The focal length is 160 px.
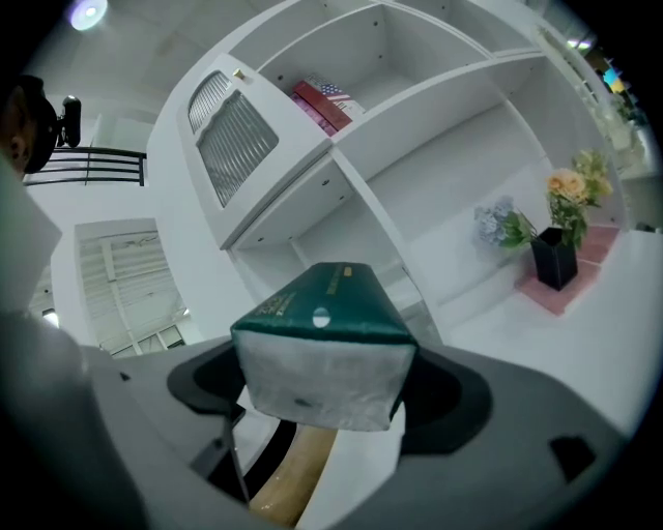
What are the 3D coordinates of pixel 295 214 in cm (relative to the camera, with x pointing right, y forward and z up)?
(-6.5, 32.9, 11.0)

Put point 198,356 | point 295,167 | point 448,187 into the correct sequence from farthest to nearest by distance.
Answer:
1. point 448,187
2. point 295,167
3. point 198,356

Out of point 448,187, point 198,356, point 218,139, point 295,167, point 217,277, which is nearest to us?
point 198,356

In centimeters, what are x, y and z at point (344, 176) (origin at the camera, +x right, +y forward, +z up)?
(3.4, 26.1, 16.1)

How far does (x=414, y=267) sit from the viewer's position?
0.199 m

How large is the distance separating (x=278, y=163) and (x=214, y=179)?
17.7 centimetres

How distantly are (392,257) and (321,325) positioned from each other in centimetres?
40.3

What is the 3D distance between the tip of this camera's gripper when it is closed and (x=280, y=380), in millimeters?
37

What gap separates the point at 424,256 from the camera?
40.7 cm

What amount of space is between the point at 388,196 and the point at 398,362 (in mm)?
445

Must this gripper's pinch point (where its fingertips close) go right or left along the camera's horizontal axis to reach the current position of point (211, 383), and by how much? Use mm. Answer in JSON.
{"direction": "left", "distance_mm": 52}

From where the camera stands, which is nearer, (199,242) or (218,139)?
(218,139)

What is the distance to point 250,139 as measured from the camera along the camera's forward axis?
23.1 cm

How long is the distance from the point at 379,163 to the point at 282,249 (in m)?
0.353

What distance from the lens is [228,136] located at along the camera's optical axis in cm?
24.6

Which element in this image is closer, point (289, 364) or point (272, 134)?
point (289, 364)

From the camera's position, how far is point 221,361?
68 millimetres

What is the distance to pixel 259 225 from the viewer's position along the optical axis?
0.274 m

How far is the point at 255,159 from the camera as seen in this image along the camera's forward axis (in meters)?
0.234

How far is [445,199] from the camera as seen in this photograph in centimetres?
35.6

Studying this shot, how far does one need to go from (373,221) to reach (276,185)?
288 mm

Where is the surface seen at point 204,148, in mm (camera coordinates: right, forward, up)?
(-299, 274, 289)

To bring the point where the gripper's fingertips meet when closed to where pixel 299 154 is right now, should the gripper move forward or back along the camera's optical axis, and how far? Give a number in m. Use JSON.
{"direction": "forward", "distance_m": 0.098}

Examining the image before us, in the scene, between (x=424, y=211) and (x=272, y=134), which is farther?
(x=424, y=211)

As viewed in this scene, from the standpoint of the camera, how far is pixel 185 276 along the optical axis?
0.886 m

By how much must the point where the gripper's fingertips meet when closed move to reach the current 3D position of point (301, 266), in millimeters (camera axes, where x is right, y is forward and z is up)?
(-69, 390, 49)

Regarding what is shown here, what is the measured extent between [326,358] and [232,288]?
2.581ft
